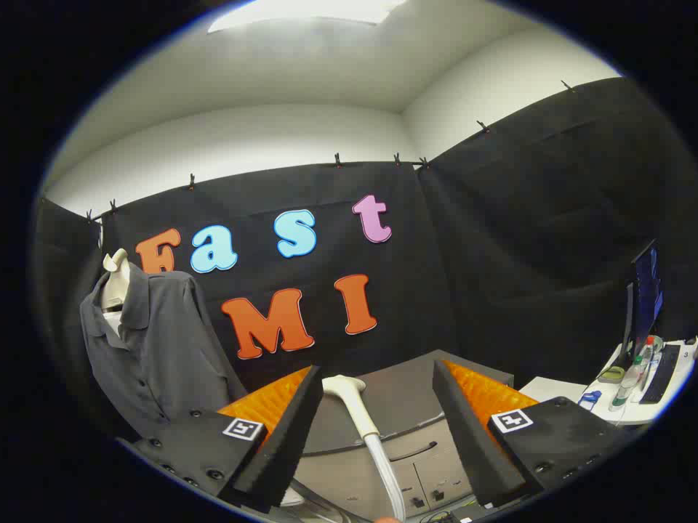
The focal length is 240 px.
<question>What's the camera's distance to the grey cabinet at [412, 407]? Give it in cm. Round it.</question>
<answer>39 cm</answer>
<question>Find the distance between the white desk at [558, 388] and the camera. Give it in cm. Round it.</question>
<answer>50 cm</answer>
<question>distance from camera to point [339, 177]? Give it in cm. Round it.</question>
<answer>136 cm</answer>
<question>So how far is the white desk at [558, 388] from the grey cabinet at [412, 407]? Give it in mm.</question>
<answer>701 mm</answer>
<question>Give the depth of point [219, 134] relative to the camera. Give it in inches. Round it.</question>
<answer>50 in</answer>
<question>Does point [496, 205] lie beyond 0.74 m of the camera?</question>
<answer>Yep</answer>
